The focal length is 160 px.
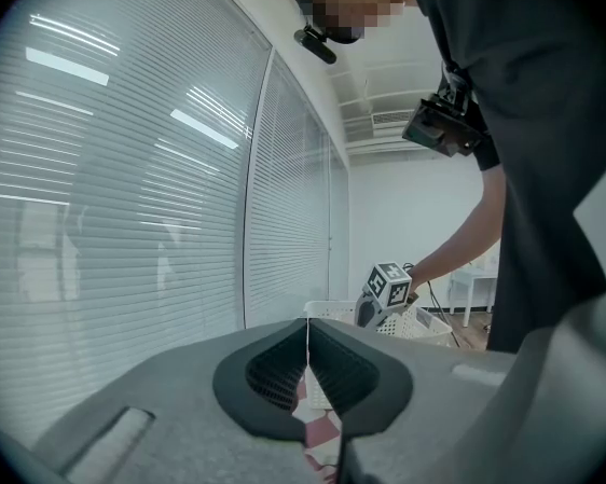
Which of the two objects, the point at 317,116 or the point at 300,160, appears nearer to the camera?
the point at 300,160

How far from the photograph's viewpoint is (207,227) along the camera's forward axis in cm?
51.0

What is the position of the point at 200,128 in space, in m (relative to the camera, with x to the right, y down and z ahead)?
(-0.357, -0.386, 0.442)

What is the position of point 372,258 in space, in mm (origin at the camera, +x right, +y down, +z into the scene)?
(1194, 281, 2647)

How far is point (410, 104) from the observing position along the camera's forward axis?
186.8 cm

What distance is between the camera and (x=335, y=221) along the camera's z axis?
6.305ft

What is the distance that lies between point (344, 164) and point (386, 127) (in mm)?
899

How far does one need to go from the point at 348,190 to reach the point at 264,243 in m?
2.379

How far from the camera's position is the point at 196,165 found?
45.6cm

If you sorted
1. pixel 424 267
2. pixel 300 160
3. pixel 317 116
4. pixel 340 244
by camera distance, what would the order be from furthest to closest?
pixel 340 244 → pixel 317 116 → pixel 300 160 → pixel 424 267

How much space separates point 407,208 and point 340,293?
5.951 feet

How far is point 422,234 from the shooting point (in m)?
2.307

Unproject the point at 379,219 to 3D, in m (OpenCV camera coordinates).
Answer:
(1.311, -0.394, 2.626)

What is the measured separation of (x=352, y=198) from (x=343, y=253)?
114.0 cm

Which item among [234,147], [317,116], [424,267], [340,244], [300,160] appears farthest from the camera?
[340,244]

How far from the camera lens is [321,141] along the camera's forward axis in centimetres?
150.0

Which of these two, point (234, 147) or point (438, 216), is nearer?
point (234, 147)

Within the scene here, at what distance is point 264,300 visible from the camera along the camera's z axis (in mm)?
766

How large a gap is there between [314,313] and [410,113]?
9.098 ft

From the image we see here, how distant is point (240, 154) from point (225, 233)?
0.339m

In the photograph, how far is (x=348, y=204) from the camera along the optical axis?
268.3 centimetres

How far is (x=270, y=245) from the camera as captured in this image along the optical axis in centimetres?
80.9

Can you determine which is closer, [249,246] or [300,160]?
[249,246]
